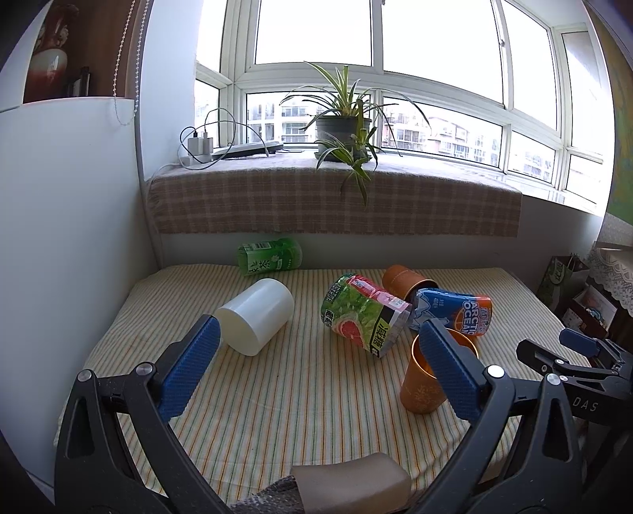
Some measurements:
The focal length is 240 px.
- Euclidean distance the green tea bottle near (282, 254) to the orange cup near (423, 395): 33.9 cm
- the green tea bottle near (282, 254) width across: 5.6 cm
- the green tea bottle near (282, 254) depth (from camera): 45.2 cm
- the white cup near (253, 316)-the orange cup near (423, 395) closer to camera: the orange cup
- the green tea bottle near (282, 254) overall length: 12.4 cm
